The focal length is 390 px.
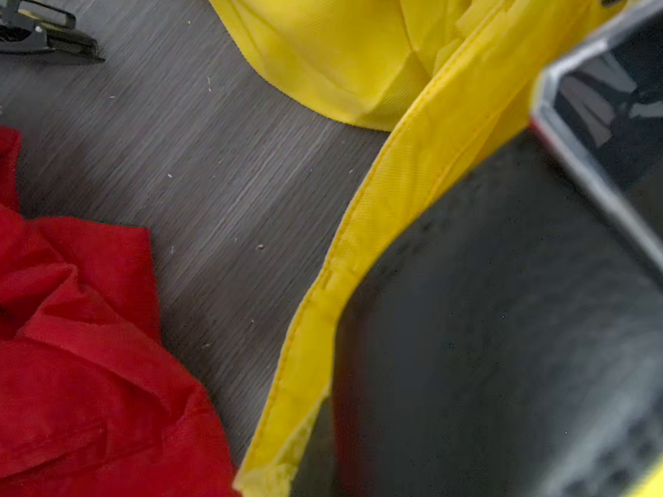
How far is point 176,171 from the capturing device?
0.791ft

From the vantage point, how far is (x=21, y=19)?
20.9 cm

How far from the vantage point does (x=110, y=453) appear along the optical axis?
17.4 centimetres

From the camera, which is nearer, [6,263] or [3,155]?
[6,263]

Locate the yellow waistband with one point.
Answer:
(390, 204)

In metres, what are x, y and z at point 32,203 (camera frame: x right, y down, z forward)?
(-0.185, -0.028, 0.251)

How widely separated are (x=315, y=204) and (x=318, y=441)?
0.534 feet

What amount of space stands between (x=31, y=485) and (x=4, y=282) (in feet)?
0.249

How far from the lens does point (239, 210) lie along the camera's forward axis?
0.237 meters

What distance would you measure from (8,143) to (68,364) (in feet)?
0.496

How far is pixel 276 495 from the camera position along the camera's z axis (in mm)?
98

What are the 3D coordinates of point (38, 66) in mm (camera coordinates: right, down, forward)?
(-191, -112, 253)

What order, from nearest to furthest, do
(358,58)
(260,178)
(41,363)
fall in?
(41,363) → (358,58) → (260,178)

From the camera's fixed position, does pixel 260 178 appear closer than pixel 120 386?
No

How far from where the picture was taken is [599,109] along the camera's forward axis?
55 mm

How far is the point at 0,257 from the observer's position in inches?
6.96

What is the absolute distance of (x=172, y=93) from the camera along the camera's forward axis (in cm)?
24.2

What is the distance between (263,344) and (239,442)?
0.168 ft
